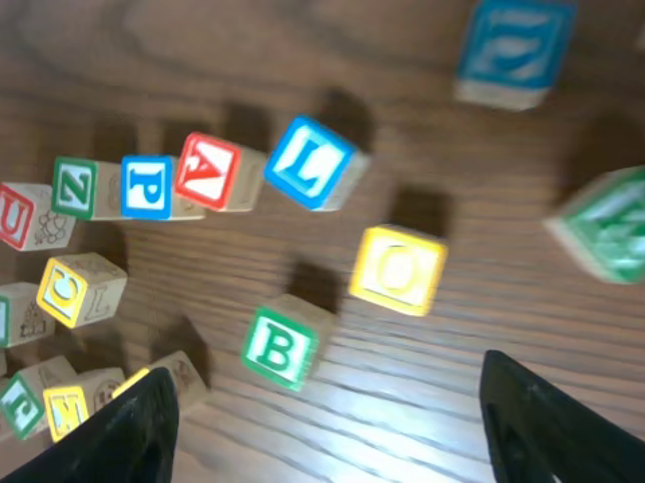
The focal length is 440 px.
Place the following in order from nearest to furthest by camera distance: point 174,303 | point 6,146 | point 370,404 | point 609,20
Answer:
point 609,20
point 370,404
point 174,303
point 6,146

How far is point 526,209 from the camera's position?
0.185 metres

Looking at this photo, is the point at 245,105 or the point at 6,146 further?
the point at 6,146

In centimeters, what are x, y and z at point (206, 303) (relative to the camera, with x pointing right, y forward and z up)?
(-6.4, 23.8, -3.4)

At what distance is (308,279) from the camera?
0.714 ft

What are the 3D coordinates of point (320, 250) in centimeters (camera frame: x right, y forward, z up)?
(-0.1, 21.5, -0.4)

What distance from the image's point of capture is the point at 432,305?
19.9cm

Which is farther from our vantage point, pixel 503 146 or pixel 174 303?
pixel 174 303

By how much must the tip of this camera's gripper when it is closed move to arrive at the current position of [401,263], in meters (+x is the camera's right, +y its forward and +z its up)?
(0.032, 0.077, 0.026)

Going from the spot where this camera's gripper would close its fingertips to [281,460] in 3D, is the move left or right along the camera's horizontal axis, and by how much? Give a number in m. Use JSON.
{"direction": "left", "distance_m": 0.020}

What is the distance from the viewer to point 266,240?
22.4 centimetres

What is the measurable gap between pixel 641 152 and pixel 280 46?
6.47 inches

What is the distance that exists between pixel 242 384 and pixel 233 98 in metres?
0.151

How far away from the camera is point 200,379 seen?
0.241 metres

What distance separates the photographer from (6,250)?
0.285 m

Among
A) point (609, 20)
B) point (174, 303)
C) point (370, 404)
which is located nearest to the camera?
point (609, 20)

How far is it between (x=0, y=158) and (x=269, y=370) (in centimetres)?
23.7

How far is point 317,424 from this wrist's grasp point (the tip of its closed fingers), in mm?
139

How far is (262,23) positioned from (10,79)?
0.181 metres

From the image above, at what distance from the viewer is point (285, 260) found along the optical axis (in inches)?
8.70

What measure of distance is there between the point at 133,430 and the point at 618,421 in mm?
190

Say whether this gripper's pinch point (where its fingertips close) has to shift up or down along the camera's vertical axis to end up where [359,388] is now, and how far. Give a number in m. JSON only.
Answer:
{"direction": "down", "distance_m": 0.037}

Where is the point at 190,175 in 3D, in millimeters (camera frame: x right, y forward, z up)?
(-61, 201, 31)

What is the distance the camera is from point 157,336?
24.9 centimetres

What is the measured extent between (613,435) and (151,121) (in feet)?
0.806

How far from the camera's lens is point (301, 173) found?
0.183 m
